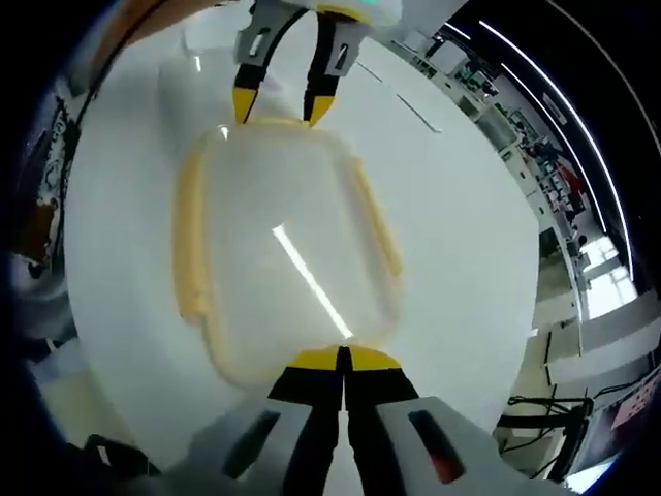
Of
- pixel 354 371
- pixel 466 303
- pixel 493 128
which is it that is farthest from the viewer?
pixel 493 128

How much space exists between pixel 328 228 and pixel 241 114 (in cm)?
13.1

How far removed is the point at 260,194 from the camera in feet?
0.50

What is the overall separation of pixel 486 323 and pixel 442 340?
0.10m

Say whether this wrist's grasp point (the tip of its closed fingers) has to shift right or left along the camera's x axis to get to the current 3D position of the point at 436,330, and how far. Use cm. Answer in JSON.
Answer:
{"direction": "right", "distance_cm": 7.6}

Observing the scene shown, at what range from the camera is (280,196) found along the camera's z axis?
15.9cm

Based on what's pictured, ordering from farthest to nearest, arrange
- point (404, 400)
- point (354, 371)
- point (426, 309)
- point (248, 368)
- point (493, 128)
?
point (493, 128) → point (426, 309) → point (248, 368) → point (354, 371) → point (404, 400)

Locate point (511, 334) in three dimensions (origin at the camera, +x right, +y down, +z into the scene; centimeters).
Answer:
(27.0, 13.1, 24.9)

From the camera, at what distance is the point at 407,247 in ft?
0.66

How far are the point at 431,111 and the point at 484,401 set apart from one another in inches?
24.46

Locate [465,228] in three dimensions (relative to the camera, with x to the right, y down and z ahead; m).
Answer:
(0.173, -0.032, 0.270)

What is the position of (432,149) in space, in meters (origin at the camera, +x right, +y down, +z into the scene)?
(0.158, -0.179, 0.326)

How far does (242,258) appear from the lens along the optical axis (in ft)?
0.43

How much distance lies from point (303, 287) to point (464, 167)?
409 millimetres

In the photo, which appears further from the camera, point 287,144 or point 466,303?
point 466,303

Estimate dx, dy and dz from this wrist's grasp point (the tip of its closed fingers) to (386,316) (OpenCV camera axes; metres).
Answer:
(0.024, -0.005, 0.034)

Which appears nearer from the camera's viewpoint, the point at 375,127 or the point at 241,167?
the point at 241,167

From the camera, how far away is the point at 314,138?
0.20 metres

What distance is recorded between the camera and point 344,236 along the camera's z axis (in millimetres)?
172

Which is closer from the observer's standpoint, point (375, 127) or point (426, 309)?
point (426, 309)

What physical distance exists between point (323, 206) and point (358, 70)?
423mm

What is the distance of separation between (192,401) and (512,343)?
39.8cm

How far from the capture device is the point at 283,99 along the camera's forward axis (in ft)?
0.69

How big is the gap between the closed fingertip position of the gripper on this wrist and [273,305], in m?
0.06

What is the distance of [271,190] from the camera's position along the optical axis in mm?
158

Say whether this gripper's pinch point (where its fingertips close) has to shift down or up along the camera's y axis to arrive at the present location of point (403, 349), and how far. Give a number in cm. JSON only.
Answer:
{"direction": "down", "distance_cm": 2.3}

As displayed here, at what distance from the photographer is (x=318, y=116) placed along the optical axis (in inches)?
7.20
